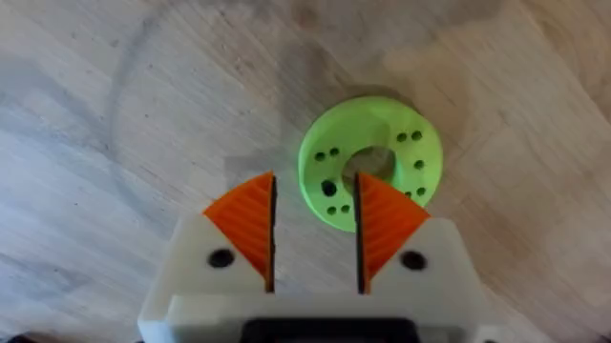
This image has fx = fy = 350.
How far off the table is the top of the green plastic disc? Approximately 44 mm.
